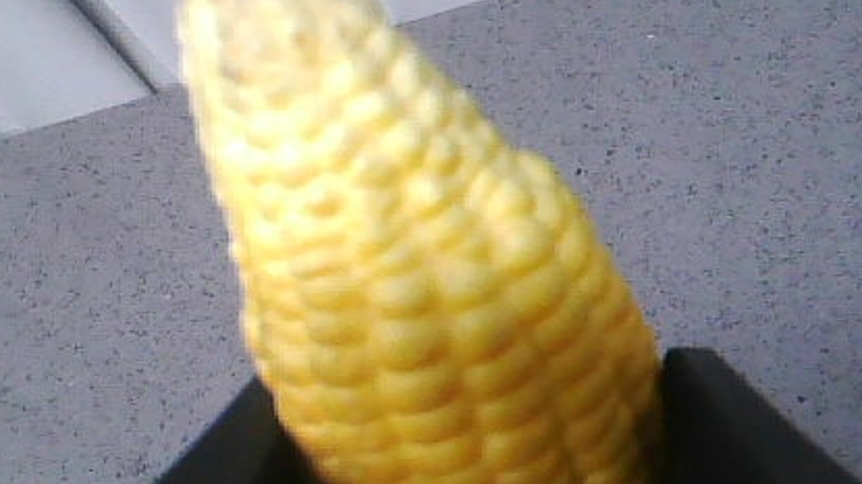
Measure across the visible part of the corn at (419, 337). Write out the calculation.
Real span ~ 3.6 cm
Edge pixels: (275, 398), (610, 258)
Span in the image = sqrt((610 - 275)**2 + (398 - 258)**2) = 363 px
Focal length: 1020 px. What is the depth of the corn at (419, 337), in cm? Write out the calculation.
Distance = focal length * real span / span in the image = 1020 * 3.6 / 363 = 10.1 cm
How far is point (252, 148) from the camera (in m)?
0.09
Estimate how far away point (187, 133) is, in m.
0.62
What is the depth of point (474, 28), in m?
0.60
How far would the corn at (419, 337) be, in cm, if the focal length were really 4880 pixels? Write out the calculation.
Distance = focal length * real span / span in the image = 4880 * 3.6 / 363 = 48.4 cm
